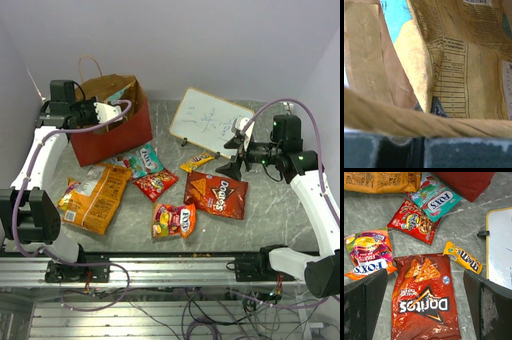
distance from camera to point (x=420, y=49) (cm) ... 12.6
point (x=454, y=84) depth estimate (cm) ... 16.3
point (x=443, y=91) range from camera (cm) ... 15.7
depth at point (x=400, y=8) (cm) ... 13.6
